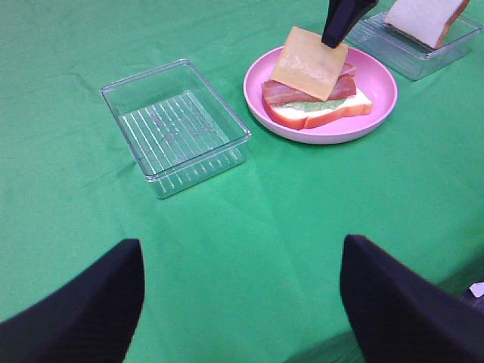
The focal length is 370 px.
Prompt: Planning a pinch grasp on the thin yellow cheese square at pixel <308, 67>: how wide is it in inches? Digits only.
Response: 3.4

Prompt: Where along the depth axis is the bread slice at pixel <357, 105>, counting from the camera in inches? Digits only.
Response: 19.9

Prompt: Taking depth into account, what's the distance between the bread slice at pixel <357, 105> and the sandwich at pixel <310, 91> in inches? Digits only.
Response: 2.6

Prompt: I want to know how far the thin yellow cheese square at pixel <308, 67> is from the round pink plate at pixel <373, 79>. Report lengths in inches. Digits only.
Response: 4.3

